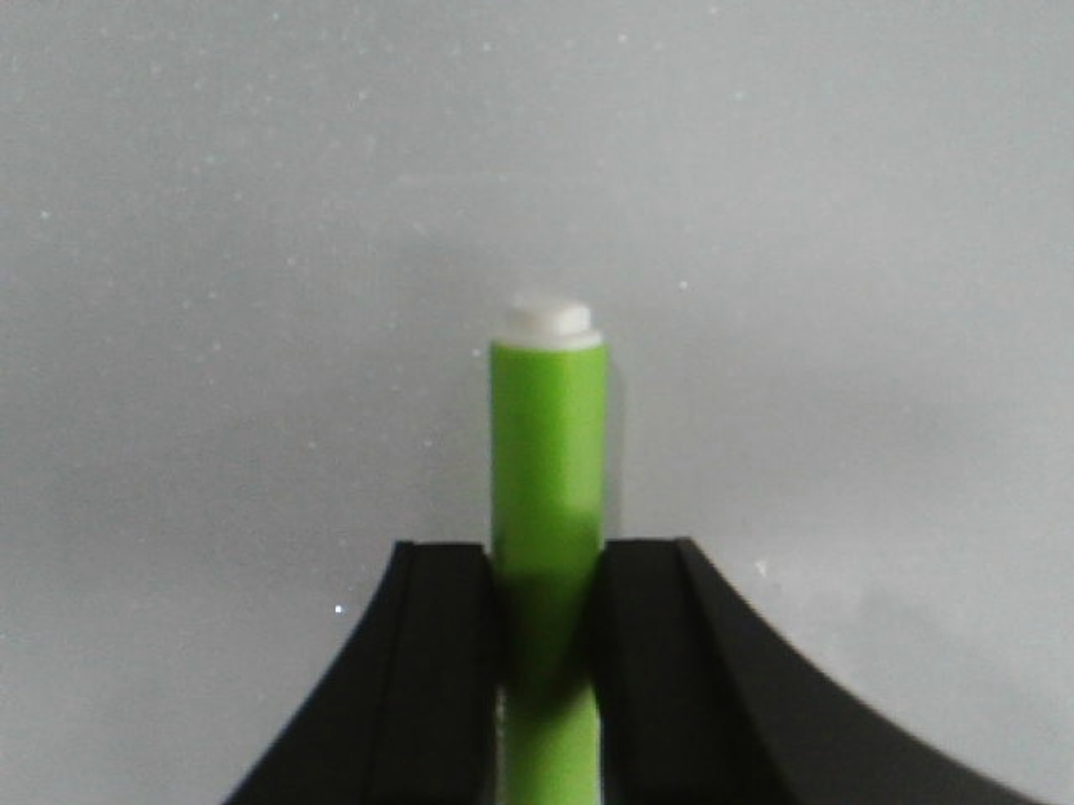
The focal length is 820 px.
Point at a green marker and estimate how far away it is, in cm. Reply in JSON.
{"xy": [549, 359], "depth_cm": 9.6}
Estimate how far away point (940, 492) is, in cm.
12.1
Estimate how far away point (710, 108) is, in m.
0.111
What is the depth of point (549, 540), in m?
0.103
